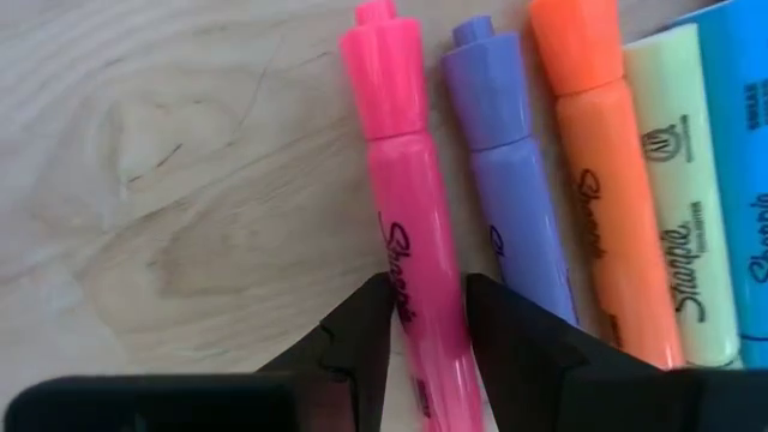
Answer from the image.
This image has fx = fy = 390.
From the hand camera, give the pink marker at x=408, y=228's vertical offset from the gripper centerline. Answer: Up: 0.9 inches
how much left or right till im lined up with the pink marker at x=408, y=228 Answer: Left: 0.2 inches
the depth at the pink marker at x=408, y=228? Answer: About 3.5 inches
